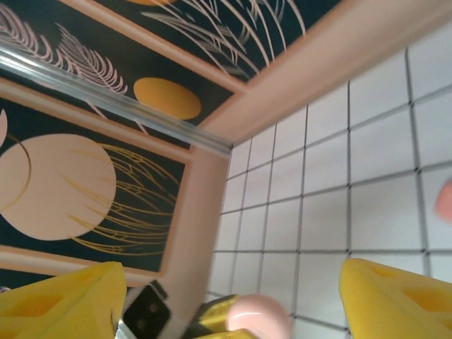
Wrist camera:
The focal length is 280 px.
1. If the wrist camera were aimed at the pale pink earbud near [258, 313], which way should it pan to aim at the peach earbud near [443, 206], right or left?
right
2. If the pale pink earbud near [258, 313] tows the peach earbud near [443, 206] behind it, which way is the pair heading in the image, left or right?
left
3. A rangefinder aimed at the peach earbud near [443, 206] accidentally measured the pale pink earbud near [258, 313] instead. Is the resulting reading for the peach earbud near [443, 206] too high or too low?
too low
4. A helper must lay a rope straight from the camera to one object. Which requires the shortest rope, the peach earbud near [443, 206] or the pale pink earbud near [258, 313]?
the pale pink earbud
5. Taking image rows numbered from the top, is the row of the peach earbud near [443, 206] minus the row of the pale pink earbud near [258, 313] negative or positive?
negative
